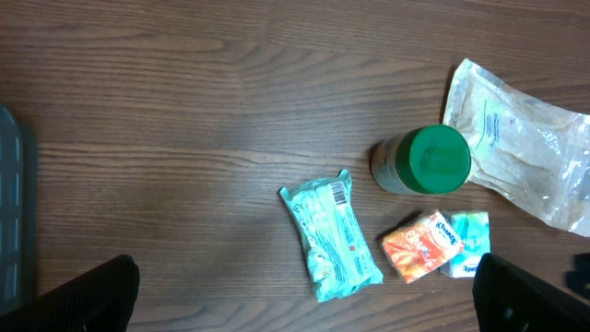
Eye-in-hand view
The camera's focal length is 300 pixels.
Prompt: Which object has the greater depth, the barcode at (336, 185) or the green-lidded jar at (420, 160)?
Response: Looks like the barcode.

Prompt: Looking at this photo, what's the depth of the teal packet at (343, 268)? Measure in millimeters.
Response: Maybe 310 mm.

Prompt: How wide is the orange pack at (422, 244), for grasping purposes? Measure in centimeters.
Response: The orange pack at (422, 244): about 5.3 cm.

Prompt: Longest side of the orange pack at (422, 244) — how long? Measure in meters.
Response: Approximately 0.075 m.

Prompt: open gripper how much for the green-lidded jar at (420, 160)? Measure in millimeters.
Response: Looks like 61 mm.

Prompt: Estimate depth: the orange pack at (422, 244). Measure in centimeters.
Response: I'd estimate 32.2 cm.

